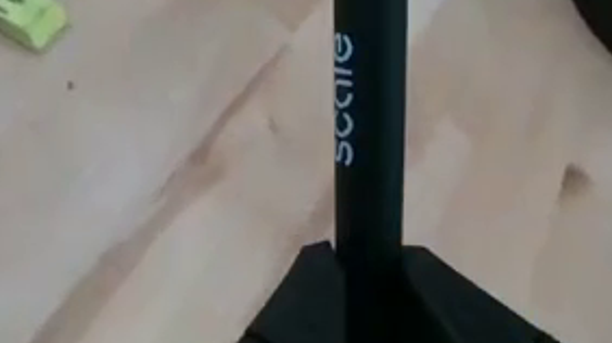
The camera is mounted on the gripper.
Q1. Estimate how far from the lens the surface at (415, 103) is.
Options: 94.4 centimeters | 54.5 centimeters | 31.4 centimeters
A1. 31.4 centimeters

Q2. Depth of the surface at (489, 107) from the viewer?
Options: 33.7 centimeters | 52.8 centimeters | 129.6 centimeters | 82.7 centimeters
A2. 33.7 centimeters

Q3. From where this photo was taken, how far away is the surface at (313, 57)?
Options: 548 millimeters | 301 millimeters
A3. 301 millimeters

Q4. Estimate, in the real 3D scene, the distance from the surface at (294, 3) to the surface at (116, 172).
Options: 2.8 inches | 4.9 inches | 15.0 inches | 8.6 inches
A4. 4.9 inches

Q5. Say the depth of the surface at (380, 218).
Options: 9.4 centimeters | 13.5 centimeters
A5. 9.4 centimeters

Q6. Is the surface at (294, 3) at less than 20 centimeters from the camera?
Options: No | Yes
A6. No

